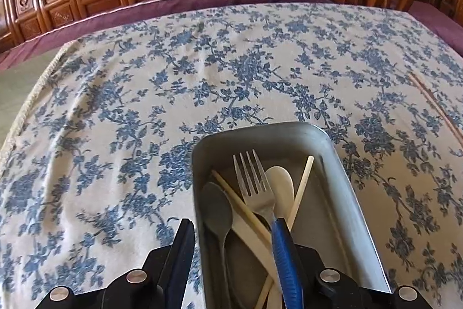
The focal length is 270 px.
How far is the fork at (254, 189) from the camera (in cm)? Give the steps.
Physical size ≈ 2.7 cm
Edges: (241, 195), (269, 183)
Size in the image = √((269 - 241)² + (195 - 183)²) = 30 px
Distance = focal length · physical size / size in the image = 270 · 2.7 / 30 = 24.3 cm
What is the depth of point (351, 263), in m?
0.201
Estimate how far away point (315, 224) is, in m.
0.230
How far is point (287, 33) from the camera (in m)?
0.461
